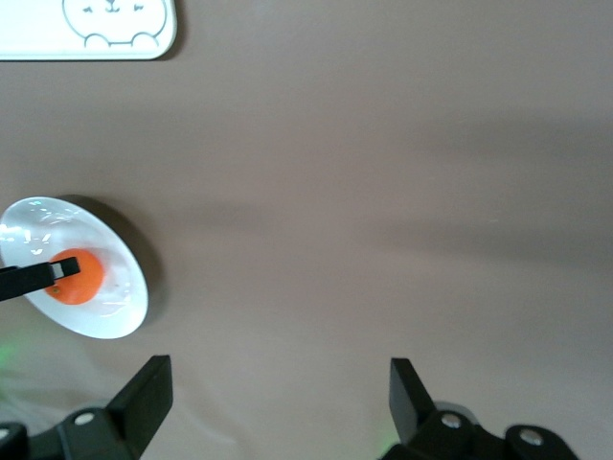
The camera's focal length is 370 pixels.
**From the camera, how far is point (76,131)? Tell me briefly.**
43.4cm, roughly.

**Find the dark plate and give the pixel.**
This photo doesn't show any dark plate.

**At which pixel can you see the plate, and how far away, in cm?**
(120,310), 52.6cm

